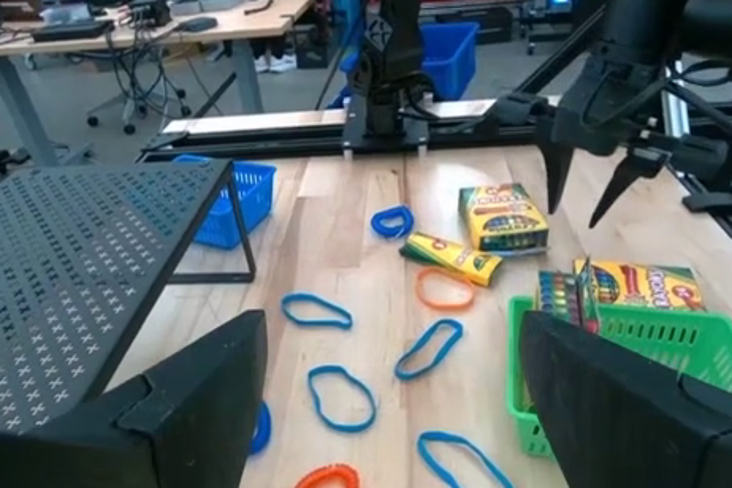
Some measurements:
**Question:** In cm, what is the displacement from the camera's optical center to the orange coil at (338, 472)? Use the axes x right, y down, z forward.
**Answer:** (-0.9, 15.5, 35.2)

